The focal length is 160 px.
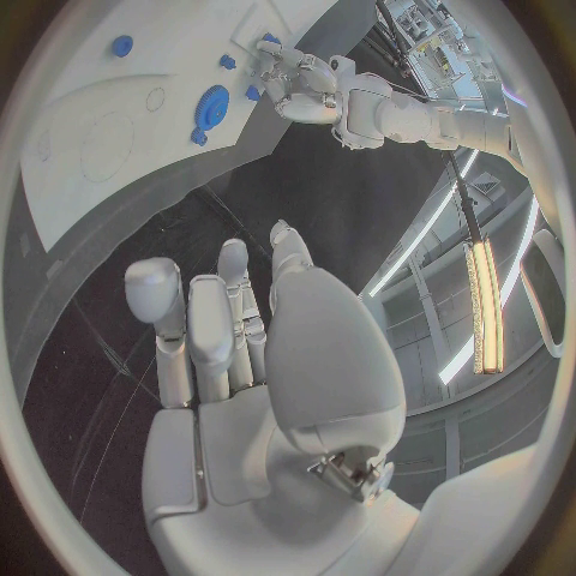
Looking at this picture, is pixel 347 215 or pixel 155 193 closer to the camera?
pixel 155 193

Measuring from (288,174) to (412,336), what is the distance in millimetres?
2805

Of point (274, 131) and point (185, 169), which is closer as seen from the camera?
point (185, 169)

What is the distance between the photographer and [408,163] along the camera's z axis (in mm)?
846

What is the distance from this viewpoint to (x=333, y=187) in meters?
0.92

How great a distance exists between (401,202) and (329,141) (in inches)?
26.75

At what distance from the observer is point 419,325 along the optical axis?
2.15 meters

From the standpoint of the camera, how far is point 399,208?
999 mm

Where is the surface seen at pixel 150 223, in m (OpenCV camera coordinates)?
(-0.586, -0.227, 0.556)

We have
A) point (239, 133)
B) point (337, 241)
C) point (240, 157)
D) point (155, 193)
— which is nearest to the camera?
point (155, 193)

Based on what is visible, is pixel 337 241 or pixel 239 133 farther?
pixel 337 241

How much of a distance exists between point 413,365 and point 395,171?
94.48 inches

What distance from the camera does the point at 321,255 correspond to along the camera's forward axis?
1127 millimetres

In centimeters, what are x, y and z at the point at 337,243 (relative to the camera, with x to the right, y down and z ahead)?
(38.7, -25.3, 109.3)

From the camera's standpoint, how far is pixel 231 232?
2.823 ft

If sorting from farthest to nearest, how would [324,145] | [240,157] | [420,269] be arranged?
[420,269] → [324,145] → [240,157]

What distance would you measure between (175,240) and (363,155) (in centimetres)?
114.0

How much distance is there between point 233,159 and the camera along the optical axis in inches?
14.62

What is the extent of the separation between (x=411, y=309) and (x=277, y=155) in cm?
293.5

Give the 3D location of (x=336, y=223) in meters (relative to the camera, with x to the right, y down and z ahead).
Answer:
(0.362, -0.346, 1.030)

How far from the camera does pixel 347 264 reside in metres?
1.18

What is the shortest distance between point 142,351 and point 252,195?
839 millimetres

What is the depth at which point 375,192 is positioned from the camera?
94.2 centimetres
